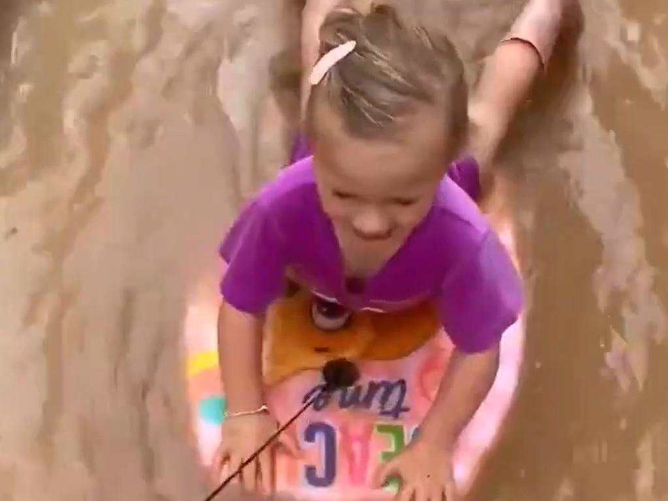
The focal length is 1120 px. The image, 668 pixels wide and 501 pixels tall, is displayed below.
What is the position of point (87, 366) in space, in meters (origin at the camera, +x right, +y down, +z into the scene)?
(-0.21, 0.10, 0.97)

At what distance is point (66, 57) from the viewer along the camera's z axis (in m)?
1.14

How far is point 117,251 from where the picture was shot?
3.37 ft

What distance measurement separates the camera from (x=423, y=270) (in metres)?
0.82

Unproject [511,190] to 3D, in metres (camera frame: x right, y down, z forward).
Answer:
(0.17, -0.06, 1.05)

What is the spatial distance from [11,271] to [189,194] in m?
0.18

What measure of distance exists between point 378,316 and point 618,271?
0.25 m

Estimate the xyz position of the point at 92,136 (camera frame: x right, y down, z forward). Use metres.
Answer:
(-0.24, -0.11, 1.09)

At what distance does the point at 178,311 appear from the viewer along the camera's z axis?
983 mm

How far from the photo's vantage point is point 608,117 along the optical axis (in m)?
1.10

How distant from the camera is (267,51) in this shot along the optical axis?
1.14m

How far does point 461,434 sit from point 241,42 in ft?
1.59

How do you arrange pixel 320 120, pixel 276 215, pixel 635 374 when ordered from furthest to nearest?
pixel 635 374 → pixel 276 215 → pixel 320 120

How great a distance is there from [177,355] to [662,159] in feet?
1.64

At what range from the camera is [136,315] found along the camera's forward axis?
3.26 feet

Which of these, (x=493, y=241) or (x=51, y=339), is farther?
(x=51, y=339)

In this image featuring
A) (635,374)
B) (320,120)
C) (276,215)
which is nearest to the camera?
(320,120)

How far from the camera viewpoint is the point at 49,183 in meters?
1.06

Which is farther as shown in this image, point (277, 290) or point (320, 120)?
point (277, 290)

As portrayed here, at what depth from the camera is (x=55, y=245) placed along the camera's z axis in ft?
3.38

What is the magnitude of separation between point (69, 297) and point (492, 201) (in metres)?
0.39

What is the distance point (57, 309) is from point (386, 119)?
474mm
